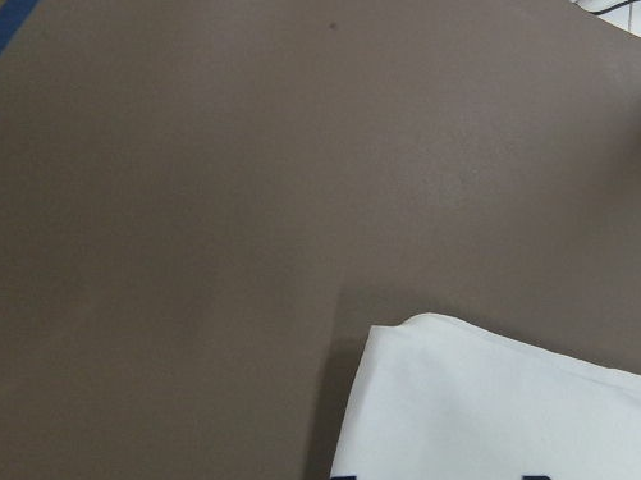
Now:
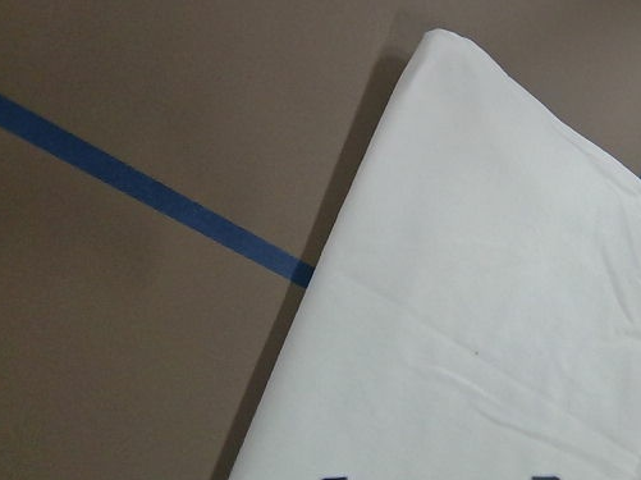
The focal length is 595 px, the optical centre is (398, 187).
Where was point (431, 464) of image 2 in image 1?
out of view
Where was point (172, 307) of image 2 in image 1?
out of view
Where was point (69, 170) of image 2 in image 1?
out of view
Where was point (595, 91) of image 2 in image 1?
[629, 319]
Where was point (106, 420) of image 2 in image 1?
out of view
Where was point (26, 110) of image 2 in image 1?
out of view
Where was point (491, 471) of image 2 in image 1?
out of view
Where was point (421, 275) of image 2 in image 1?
out of view
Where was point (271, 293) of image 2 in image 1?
out of view
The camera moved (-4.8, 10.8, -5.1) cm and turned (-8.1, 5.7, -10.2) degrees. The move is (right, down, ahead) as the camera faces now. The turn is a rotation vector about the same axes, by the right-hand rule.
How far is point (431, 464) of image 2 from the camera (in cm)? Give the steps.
Match in image 1: out of view, so can't triangulate
Depth ≈ 28.1 cm
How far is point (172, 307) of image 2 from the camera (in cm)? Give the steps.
Match in image 1: out of view, so can't triangulate
Depth ≈ 22.9 cm
